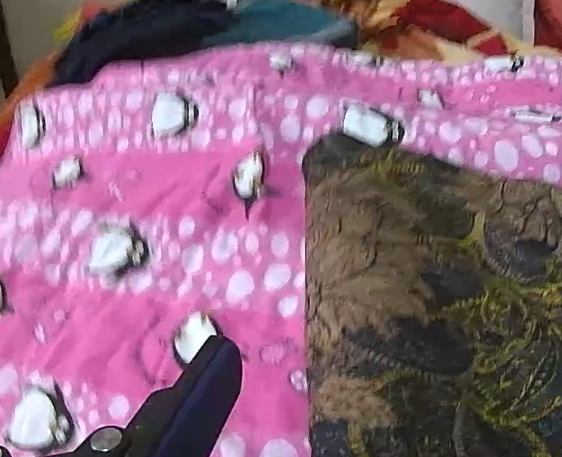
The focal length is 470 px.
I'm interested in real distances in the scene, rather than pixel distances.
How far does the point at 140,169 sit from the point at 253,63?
22.7cm

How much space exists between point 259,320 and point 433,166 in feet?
0.479

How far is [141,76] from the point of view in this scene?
54.0 cm

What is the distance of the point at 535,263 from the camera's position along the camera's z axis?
0.223 m

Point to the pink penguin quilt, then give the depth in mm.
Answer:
(108, 234), 328 mm

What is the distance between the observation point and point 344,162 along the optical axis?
11.30 inches

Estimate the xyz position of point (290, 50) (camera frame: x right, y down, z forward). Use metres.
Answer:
(0.005, -0.225, 0.563)

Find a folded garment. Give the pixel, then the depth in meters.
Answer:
[486, 371], 0.195 meters

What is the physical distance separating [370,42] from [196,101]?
1.477ft

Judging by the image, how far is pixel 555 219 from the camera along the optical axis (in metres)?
0.232

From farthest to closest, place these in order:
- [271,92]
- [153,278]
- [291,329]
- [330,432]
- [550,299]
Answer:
[271,92] → [153,278] → [291,329] → [550,299] → [330,432]

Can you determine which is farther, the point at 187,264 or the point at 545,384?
the point at 187,264

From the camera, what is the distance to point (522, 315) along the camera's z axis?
0.210 metres

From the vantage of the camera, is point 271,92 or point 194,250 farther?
point 271,92

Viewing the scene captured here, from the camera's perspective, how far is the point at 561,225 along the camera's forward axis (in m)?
0.229

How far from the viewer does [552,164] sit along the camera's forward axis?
29.5cm

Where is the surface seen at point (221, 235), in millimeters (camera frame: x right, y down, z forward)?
(-41, 5, 312)

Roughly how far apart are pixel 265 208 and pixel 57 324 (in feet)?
0.545

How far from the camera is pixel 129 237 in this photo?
32.5cm
